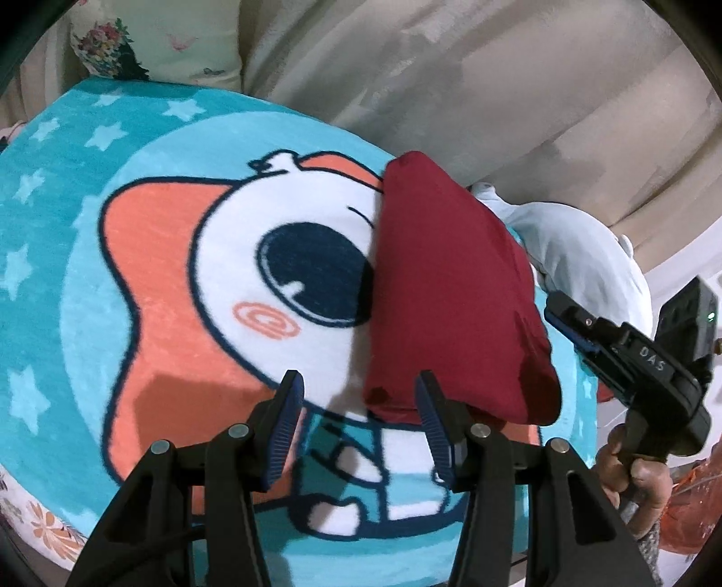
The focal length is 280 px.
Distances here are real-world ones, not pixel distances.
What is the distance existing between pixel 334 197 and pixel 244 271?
0.121 meters

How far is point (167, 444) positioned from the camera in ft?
0.207

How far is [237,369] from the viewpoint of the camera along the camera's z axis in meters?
0.168

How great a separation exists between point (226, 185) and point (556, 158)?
18.45 inches

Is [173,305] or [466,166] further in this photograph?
[466,166]

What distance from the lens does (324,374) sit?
0.196m

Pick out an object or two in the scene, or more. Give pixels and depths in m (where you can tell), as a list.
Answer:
- folded dark red garment (446, 294): 0.193 m
- round turquoise cartoon rug (135, 270): 0.155 m
- pale blue garment (582, 252): 0.330 m
- orange plastic bag (690, 510)
- floral pillow (149, 40)

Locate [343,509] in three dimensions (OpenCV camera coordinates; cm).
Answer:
(-1.2, 14.9, 16.0)

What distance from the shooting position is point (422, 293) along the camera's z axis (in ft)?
0.620

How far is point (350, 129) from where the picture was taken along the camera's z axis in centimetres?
36.5

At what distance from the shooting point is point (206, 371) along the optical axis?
6.24 inches

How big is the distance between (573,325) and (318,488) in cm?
21.7

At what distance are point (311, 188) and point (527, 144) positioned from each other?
1.082 ft

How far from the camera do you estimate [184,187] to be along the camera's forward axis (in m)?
0.195

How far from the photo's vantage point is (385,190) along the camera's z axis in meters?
0.262

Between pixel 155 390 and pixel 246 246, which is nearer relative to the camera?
pixel 155 390

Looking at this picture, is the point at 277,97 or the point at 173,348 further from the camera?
the point at 277,97

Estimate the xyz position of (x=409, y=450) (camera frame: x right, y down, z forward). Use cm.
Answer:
(4.0, 11.9, 20.1)
